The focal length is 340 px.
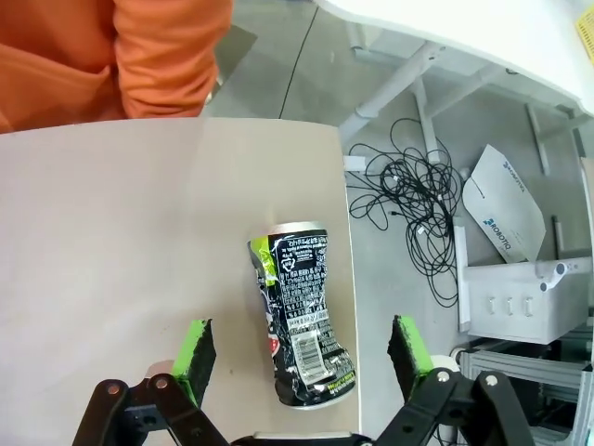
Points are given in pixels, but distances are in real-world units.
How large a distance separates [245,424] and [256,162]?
0.641ft

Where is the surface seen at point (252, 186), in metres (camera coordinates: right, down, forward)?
(-0.032, -0.031, 0.243)

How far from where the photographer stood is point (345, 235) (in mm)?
256

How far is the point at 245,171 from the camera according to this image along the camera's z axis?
244mm

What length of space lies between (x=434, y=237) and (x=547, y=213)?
96.7 centimetres

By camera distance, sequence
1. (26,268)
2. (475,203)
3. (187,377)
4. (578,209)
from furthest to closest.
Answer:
(578,209) > (475,203) > (26,268) > (187,377)

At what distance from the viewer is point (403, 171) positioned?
1325mm

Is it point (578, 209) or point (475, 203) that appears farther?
point (578, 209)

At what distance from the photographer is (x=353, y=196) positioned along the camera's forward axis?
124.8cm

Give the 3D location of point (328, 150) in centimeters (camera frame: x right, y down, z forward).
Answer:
(2.5, -6.4, 26.4)

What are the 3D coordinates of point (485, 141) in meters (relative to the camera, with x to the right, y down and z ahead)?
(0.982, -0.454, 1.508)

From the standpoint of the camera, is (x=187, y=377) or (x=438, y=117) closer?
(x=187, y=377)

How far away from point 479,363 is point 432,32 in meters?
1.198

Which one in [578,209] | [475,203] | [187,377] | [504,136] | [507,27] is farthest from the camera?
[578,209]

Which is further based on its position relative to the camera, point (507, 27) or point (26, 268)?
point (507, 27)

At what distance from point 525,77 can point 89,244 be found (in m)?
2.271

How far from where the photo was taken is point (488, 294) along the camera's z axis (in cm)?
117.1

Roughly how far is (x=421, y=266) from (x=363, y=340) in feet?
1.260

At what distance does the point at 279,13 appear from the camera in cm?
128.1

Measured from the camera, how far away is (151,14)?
0.166 meters

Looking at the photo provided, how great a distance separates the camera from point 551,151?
67.90 inches

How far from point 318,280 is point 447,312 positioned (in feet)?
4.249

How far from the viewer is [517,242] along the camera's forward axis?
1.387 metres
